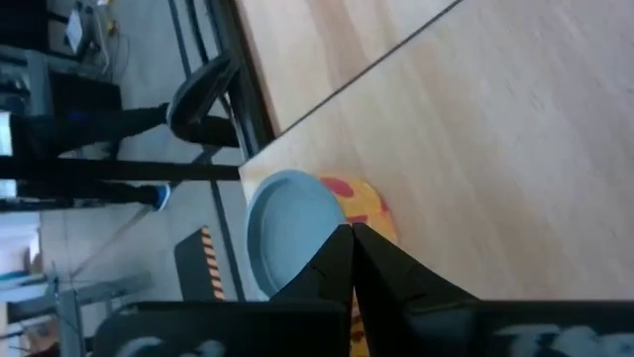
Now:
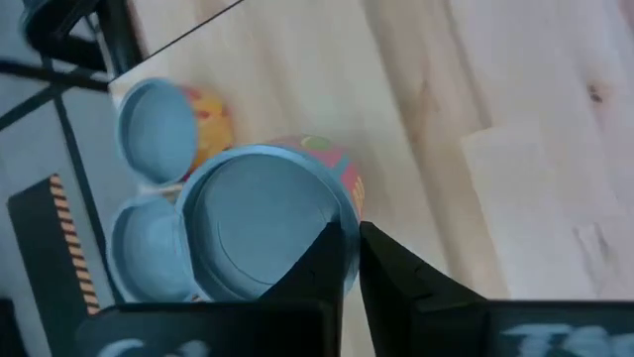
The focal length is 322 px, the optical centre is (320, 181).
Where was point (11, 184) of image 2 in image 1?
[175, 236]
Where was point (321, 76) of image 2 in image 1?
[569, 143]
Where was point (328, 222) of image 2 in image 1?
moved
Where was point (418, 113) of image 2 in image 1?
out of view
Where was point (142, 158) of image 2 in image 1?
[276, 274]
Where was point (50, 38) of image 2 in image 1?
[190, 124]
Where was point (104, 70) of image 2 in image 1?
[237, 147]
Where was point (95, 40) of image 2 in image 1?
[229, 117]
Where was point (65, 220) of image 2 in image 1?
[212, 267]
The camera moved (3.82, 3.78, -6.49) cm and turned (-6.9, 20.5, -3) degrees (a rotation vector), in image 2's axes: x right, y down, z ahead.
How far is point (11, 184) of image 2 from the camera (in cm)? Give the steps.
In image 1: (175, 236)
Lens distortion: small
Without the rotation = (175, 236) rotated by (6.9, -20.5, 3) degrees = (2, 193)
Shift in x = 2 - 11 = -9 px, too small to triangulate
Estimated depth ≈ 171.8 cm
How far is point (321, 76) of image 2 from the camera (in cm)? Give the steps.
In image 1: (569, 143)
Lens distortion: small
Without the rotation = (569, 143) rotated by (6.9, -20.5, 3) degrees = (424, 121)
Shift in x = 424 - 321 = 103 px
Pixels from centre = 424 - 320 = 104 px
Depth = (focal length · move right - pixels from centre · move ahead) / shift = (322 · 3.82 - 104 · (-6.49)) / 103 = (1230.04 - (-674.96)) / 103 = 1905 / 103 = 18.5 cm
